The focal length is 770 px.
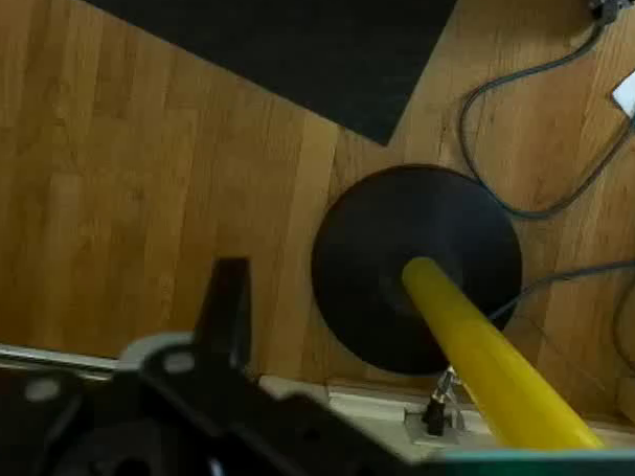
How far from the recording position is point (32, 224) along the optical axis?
1.19m

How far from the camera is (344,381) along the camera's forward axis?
124.2cm

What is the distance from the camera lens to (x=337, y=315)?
3.995 ft

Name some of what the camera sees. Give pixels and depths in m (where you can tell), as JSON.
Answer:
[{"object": "cable", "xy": [552, 211]}, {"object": "yellow post", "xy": [499, 363], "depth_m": 0.755}]

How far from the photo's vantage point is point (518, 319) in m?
1.23

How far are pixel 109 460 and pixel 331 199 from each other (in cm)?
107.8

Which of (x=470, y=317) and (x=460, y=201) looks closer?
(x=470, y=317)

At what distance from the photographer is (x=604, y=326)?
4.068ft

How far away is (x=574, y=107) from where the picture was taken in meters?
1.18

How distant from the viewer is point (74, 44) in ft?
3.73

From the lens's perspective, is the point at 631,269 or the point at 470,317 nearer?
the point at 470,317

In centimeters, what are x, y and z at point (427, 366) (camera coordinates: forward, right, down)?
(122.8, 17.3, 20.2)

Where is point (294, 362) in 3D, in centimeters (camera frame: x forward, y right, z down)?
(123.6, -3.7, 19.7)

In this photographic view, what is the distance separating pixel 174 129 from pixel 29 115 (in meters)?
0.22

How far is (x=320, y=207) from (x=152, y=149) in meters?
0.27

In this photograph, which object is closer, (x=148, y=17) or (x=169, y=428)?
(x=169, y=428)

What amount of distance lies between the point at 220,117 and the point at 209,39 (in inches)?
4.67

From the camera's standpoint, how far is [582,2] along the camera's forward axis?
114.5 centimetres
